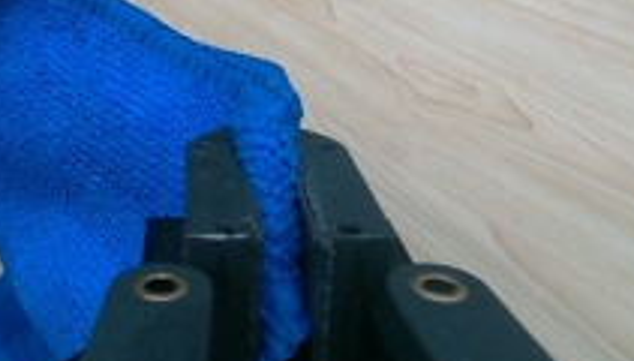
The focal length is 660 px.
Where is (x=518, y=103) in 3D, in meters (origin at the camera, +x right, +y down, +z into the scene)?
(0.077, -0.031, 0.272)

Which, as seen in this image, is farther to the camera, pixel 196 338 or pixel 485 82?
pixel 485 82

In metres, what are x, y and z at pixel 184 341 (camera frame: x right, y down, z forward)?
(-0.012, 0.015, 0.060)

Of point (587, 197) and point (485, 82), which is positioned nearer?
point (587, 197)

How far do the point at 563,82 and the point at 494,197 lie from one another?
6.9 cm

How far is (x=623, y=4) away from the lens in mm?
311

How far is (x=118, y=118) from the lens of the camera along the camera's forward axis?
0.109 metres

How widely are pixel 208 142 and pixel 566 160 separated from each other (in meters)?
0.189

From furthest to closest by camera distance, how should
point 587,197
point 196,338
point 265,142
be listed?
point 587,197, point 265,142, point 196,338

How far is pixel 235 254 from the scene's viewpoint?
75 millimetres

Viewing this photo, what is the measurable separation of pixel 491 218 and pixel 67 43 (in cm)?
16.4

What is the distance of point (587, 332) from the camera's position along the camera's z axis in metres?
0.212

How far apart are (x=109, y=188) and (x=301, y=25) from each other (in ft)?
0.678

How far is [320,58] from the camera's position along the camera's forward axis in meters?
0.288

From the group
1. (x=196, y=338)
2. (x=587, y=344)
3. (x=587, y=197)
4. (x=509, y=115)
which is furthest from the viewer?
(x=509, y=115)

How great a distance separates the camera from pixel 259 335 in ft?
0.266

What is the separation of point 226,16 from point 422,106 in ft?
0.341

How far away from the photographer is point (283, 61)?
0.287 m

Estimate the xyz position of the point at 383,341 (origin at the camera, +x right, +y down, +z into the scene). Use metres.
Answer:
(0.007, 0.017, 0.073)

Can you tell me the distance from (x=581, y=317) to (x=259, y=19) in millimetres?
181

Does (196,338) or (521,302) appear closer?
(196,338)

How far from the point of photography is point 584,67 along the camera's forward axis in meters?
0.286

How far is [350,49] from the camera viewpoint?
292mm
